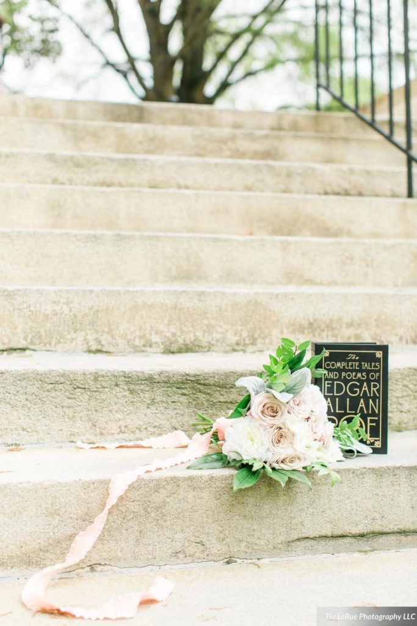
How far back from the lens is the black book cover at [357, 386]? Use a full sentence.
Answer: The black book cover at [357, 386] is at a depth of 191.7 cm.
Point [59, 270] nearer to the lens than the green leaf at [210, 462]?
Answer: No.
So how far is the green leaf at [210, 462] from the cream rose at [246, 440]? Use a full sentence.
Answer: The direct distance between the green leaf at [210, 462] and the cream rose at [246, 440] works out to 12.7 cm.
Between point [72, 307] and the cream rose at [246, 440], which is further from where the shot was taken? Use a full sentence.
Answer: Looking at the cream rose at [246, 440] and point [72, 307], the one further back is point [72, 307].
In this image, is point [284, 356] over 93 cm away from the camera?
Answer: Yes.
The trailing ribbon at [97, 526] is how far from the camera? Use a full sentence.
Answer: The trailing ribbon at [97, 526] sits 172.8 cm from the camera.
